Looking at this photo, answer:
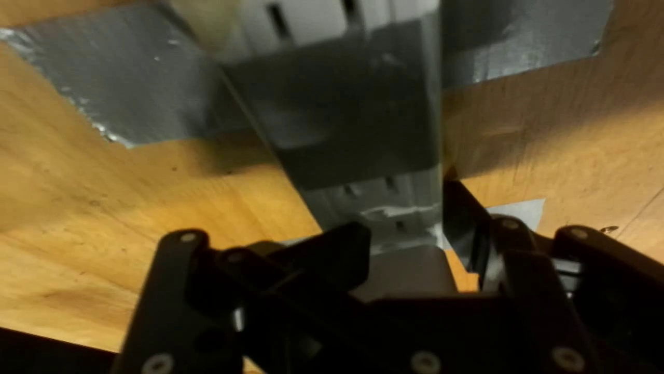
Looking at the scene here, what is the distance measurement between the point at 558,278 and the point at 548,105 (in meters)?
0.063

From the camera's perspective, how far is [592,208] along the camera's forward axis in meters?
0.191

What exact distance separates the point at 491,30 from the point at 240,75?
0.068 metres

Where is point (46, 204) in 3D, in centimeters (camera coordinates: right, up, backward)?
(-12.3, -0.7, -16.3)

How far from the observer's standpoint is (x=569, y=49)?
0.351 feet

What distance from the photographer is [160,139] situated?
0.131 m

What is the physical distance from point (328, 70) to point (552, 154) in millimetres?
116

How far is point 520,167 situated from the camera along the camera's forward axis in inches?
6.18

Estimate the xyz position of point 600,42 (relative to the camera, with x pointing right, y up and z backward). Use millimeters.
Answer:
(75, 41, -106)

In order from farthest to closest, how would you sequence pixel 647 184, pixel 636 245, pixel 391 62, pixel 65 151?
pixel 636 245
pixel 647 184
pixel 65 151
pixel 391 62

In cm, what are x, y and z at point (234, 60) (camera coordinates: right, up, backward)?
(-1.9, 2.4, -7.1)

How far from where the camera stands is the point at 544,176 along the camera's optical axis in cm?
16.4

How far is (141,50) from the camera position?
10.1 centimetres

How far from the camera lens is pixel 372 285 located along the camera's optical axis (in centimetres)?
8.8

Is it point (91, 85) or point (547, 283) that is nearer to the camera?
point (547, 283)

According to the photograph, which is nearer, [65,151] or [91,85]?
[91,85]

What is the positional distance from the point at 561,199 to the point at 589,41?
9.6cm

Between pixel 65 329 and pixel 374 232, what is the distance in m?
0.329

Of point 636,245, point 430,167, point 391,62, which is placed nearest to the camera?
point 391,62

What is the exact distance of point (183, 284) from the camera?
0.091m

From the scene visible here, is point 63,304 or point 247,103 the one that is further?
point 63,304

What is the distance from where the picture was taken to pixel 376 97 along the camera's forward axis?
0.081 meters
